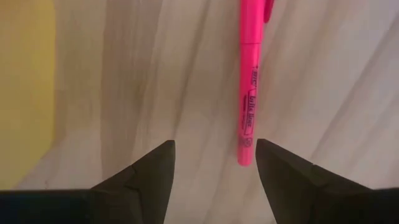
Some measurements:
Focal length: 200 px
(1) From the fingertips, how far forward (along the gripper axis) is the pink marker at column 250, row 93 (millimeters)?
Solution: Roughly 14 millimeters.
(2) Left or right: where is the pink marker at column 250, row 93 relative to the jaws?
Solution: I'm going with right.
